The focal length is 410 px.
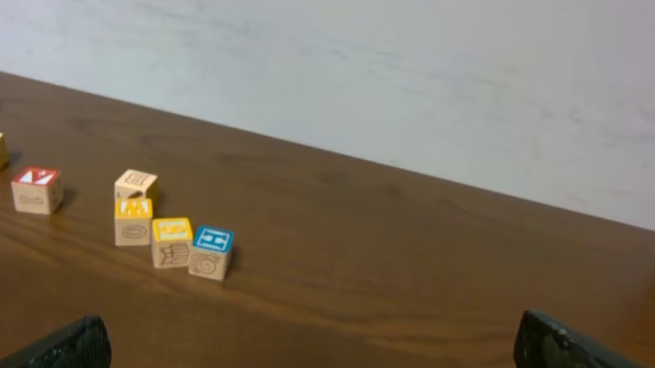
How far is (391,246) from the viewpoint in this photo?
43.4cm

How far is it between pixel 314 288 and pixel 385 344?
7.4cm

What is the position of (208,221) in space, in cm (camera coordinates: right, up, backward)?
(-11.6, -3.7, -39.5)

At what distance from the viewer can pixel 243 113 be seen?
0.592 meters

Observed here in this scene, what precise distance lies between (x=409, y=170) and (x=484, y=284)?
23.7 cm

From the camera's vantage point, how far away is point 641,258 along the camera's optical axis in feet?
1.802

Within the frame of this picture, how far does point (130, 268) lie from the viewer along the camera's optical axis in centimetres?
31.8

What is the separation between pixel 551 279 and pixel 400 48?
1.066 feet

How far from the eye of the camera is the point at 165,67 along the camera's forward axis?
0.568 m

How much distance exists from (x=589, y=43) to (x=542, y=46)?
5.5 centimetres

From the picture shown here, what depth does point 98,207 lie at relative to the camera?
37.3 centimetres

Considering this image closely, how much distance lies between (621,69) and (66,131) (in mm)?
690

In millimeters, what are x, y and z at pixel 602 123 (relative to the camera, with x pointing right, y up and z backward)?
(365, 80, -570)

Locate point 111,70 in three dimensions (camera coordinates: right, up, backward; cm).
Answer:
(-31.0, 16.3, -57.5)

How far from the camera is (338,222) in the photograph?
1.470ft

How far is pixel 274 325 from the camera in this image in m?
0.306

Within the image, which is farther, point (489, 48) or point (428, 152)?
point (428, 152)

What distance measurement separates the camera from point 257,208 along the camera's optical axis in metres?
0.435

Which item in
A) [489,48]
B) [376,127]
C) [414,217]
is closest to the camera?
[414,217]

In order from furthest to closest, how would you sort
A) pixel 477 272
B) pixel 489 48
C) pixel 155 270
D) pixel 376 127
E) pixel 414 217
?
pixel 376 127
pixel 489 48
pixel 414 217
pixel 477 272
pixel 155 270

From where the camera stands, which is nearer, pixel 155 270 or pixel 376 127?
pixel 155 270

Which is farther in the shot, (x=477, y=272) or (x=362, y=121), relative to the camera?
(x=362, y=121)

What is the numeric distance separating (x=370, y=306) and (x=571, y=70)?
41.5cm
